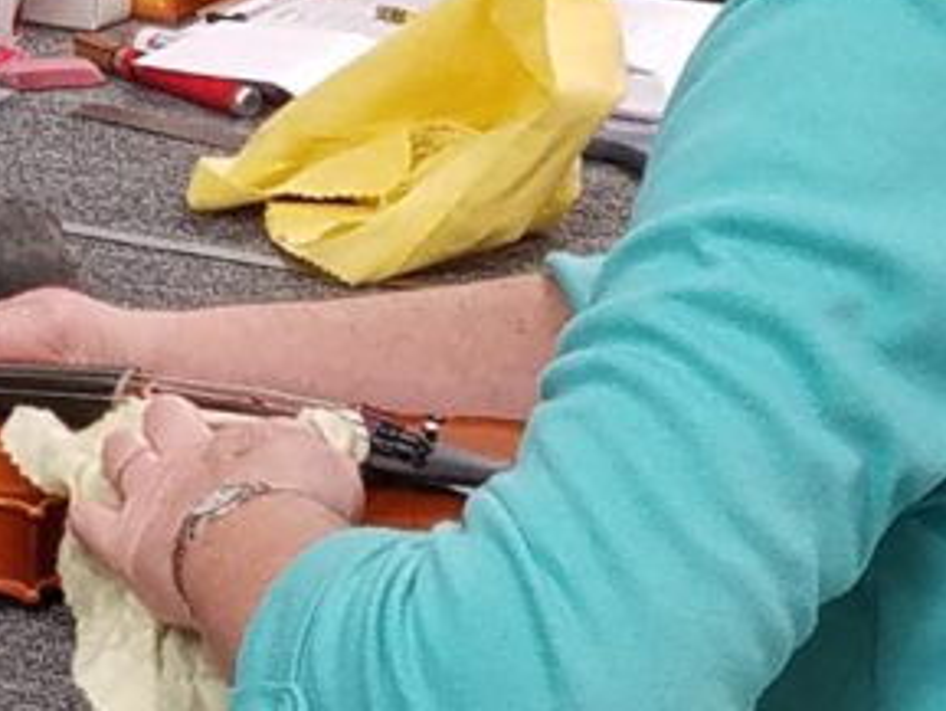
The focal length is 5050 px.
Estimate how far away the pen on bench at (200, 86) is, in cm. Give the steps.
Edges: (111, 62), (272, 108)
Actual size ≈ 8.1 cm
Size in the image = √((272 - 111)² + (108 - 62)²) = 167 px
Distance = focal length · actual size / size in the image = 5050 · 8.1 / 167 = 244.9 cm
